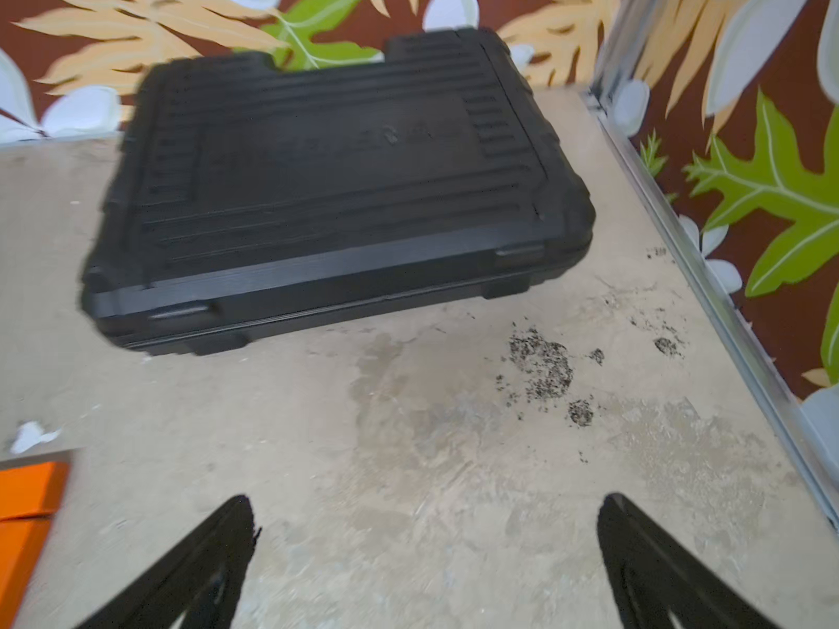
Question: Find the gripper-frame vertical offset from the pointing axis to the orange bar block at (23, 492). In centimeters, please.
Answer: Down 11.1 cm.

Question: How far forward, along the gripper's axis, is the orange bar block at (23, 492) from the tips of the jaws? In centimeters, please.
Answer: 9.1 cm.

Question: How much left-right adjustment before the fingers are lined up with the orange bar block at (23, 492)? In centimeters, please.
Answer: Left 26.0 cm.

